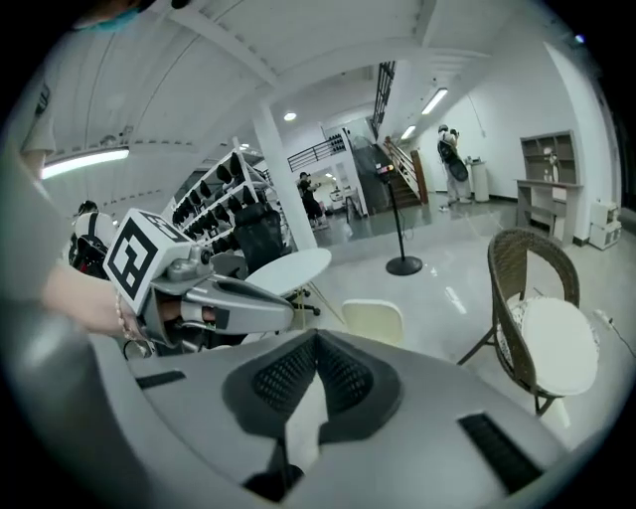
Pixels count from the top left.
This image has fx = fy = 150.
Input: I need the actual distance from the point at (x=223, y=263) to the point at (x=341, y=163), not the on-screen one.
Output: 22 ft
Input: I need the actual distance from the point at (x=431, y=241) to the point at (x=242, y=238), not the on-screen one.
Output: 8 ft
Input: I need the actual distance from the point at (x=446, y=171) to the point at (x=453, y=271), not the on-screen one.
Output: 8 ft
Input: How far away from the viewer does the point at (x=446, y=171) sit?
Output: 7 ft
